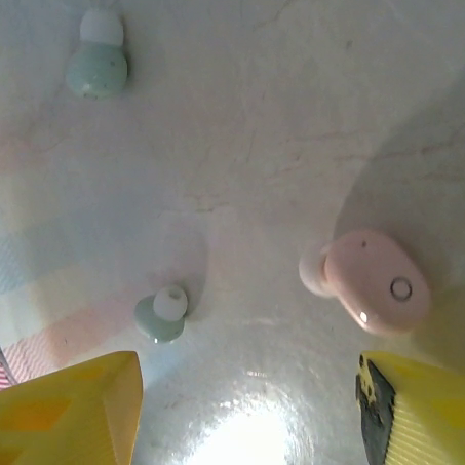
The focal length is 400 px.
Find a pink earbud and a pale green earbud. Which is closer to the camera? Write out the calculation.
Pink earbud: pixel (361, 269), depth: about 7.7 cm
Pale green earbud: pixel (97, 74), depth: about 11.6 cm
Depths: 7.7 < 11.6
Closer to the camera: pink earbud
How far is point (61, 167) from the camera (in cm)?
18.7
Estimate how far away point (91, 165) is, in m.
0.164
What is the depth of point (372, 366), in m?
0.080
